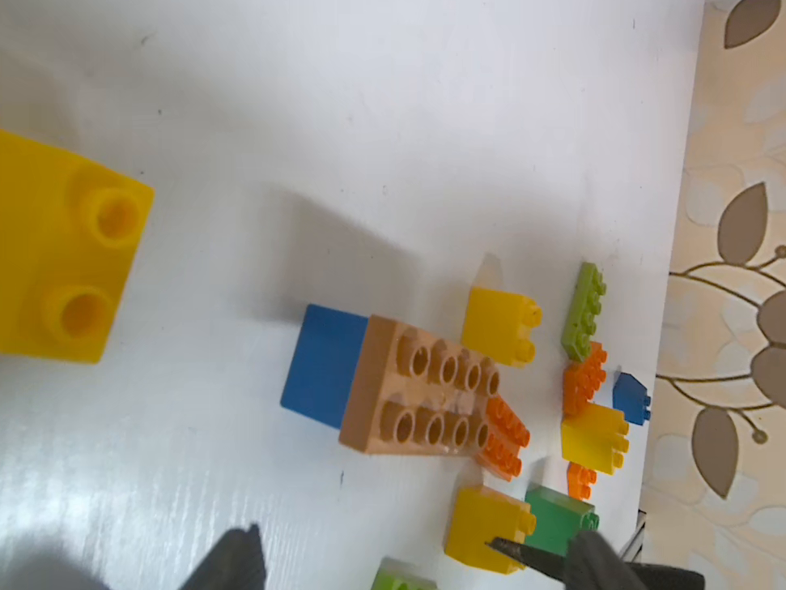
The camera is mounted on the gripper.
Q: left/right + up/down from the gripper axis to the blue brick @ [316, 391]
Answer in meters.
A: left 0.031 m, down 0.025 m
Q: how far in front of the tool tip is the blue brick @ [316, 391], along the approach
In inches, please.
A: 2.8 in
